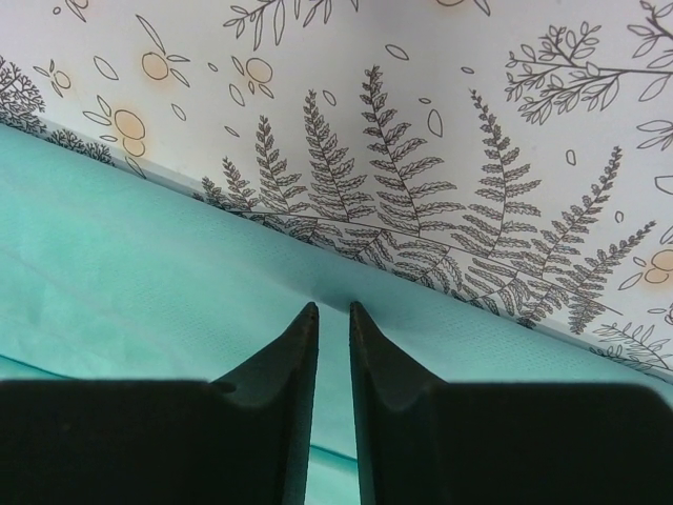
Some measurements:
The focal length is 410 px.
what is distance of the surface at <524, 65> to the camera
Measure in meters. 0.107m.
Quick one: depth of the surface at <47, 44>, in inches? 5.1in.
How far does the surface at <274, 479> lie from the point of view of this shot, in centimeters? 6.3cm.
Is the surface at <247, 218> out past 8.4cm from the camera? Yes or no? Yes.
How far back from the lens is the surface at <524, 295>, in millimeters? 148mm.
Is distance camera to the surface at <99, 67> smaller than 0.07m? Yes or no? No.
